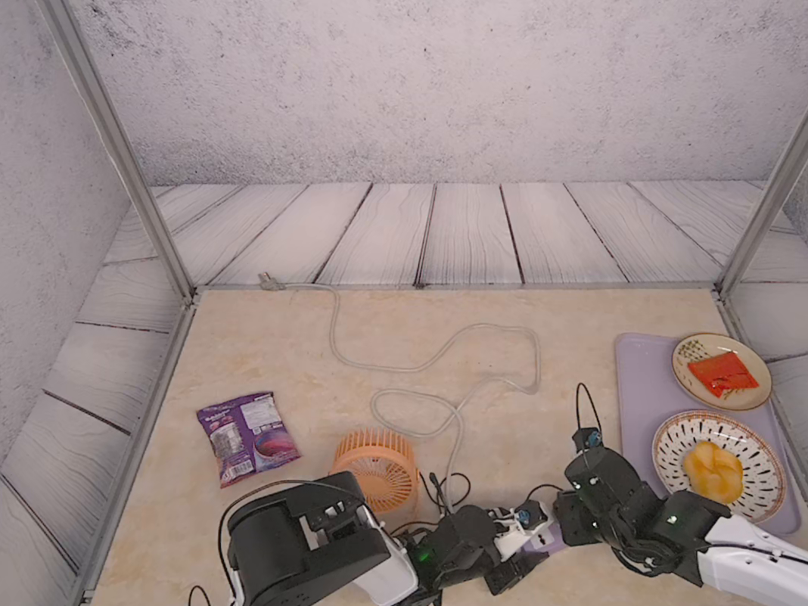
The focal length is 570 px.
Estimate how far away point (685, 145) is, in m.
1.022
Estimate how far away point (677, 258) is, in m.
1.221
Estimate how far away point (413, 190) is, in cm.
108.8
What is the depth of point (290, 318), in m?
1.200
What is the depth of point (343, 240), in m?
1.181
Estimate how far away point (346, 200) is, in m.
1.106
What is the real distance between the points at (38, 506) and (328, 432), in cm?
43.1
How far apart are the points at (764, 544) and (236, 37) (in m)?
0.957
